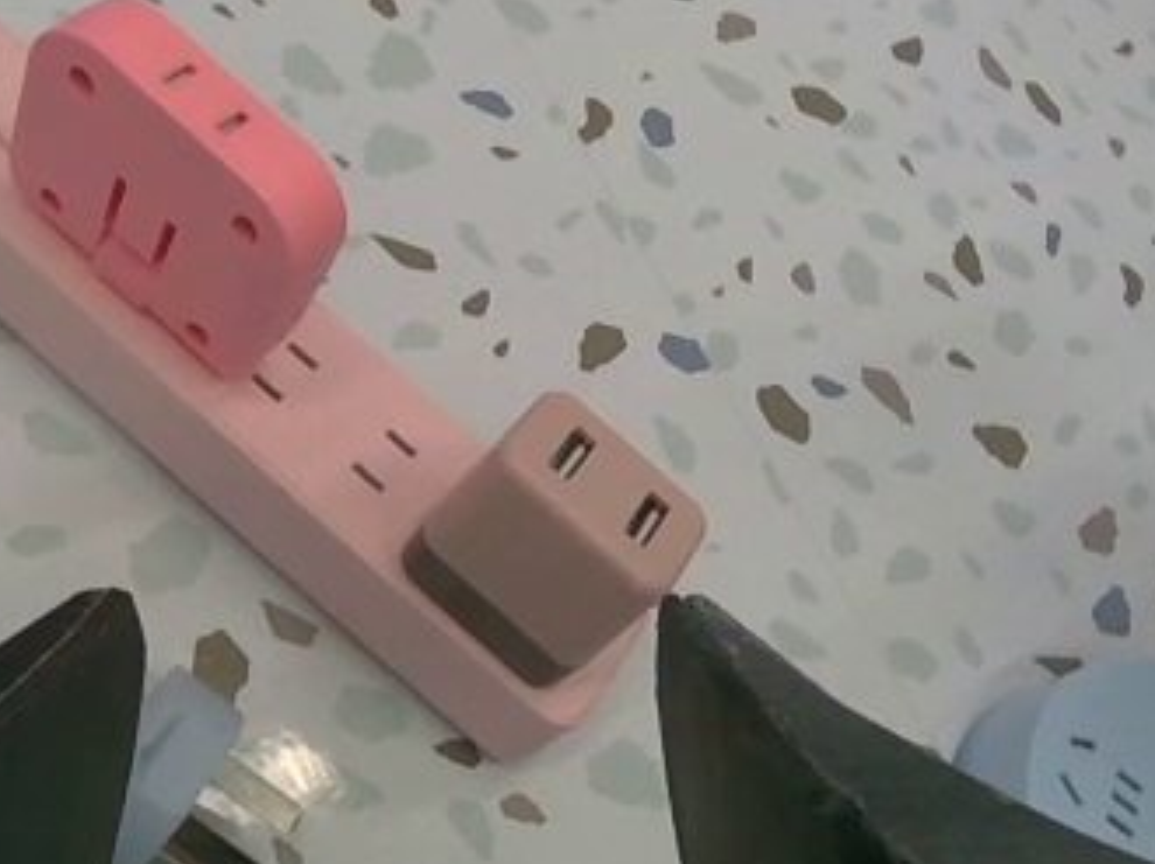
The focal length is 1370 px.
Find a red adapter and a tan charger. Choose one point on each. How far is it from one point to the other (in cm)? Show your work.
Red adapter: pixel (176, 176), depth ≈ 24.2 cm
Tan charger: pixel (554, 536), depth ≈ 24.3 cm
Difference in the image plane ≈ 9.3 cm
Depth difference = 24.3 - 24.2 = 0.1 cm
Straight-line distance = √(difference in the image plane² + depth difference²) = √(9.3² + 0.1²) = 9.3 cm
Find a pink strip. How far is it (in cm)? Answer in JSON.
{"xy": [204, 379], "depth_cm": 27.5}
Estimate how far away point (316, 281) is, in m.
0.254
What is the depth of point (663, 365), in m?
0.368
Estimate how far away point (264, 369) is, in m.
0.284
